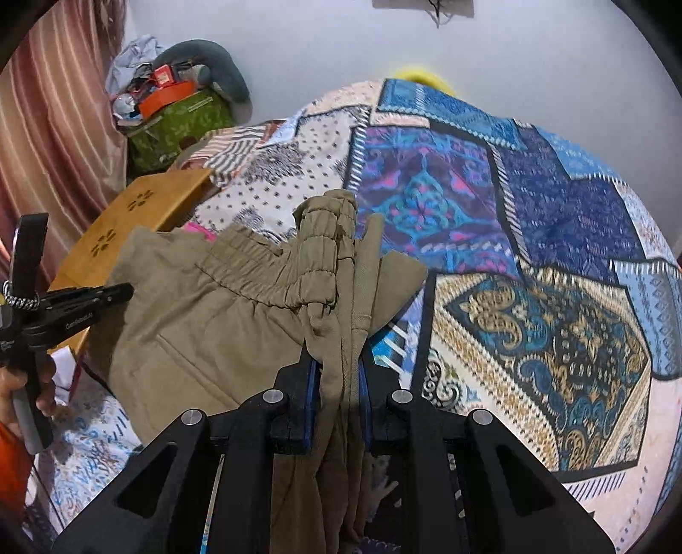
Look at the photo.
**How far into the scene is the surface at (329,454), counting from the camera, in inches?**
Around 3.4 in.

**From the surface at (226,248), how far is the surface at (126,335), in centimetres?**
The distance is about 12.4 cm.

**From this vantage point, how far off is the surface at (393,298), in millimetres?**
About 130 mm from the camera.

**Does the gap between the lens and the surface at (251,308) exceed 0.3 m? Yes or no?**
no

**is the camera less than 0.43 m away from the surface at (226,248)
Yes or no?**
yes

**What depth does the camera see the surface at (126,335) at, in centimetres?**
Its depth is about 17.5 cm.

